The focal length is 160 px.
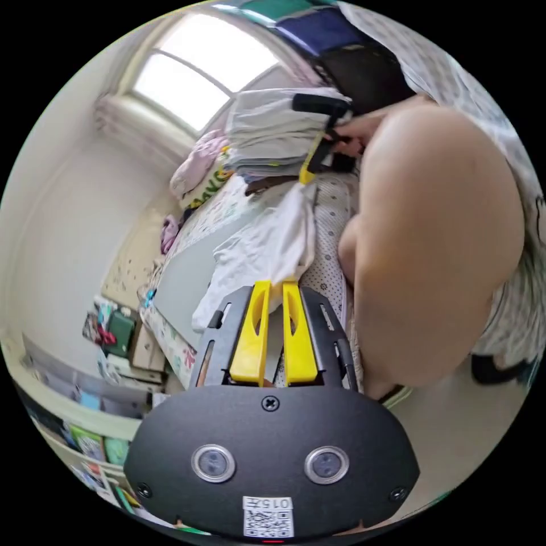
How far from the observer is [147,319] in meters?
1.158

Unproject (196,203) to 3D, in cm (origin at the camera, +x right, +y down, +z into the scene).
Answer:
(-86.5, -82.2, 153.0)

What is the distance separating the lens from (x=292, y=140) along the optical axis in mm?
359

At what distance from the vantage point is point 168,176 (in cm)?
182.8

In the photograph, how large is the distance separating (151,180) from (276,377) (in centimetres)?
294.8

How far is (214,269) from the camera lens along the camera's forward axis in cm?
51.1

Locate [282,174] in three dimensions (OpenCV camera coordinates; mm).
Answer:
(27, -340, 465)

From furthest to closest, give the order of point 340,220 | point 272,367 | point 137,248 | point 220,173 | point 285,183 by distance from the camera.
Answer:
point 137,248
point 220,173
point 285,183
point 340,220
point 272,367

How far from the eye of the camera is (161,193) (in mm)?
1871

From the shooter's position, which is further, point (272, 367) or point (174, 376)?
point (174, 376)

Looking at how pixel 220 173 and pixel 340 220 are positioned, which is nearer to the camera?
pixel 340 220

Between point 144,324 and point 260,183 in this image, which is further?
point 144,324

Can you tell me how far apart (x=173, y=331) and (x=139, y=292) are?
132.0 centimetres

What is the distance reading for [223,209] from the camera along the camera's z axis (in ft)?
2.626

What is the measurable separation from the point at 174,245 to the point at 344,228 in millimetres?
1770

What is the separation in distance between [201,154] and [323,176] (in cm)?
126.7

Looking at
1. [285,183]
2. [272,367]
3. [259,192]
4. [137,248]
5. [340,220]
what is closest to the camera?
[272,367]

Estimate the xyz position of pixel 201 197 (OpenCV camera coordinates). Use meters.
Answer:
(-0.763, -0.835, 1.442)

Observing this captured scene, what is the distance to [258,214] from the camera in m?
0.480

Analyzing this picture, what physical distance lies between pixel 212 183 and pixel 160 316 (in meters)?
1.212

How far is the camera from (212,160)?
1.105 meters

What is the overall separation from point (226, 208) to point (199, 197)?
0.994m

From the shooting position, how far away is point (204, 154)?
1.032 m
